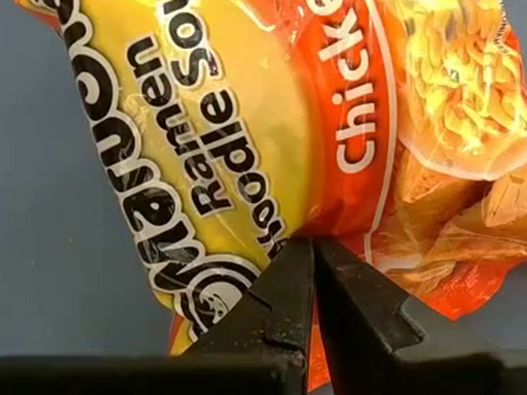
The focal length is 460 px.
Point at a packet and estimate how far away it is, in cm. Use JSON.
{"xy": [310, 106], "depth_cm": 9.7}
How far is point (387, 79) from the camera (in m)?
0.097
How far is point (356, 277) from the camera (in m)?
0.083
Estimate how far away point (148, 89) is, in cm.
9.3
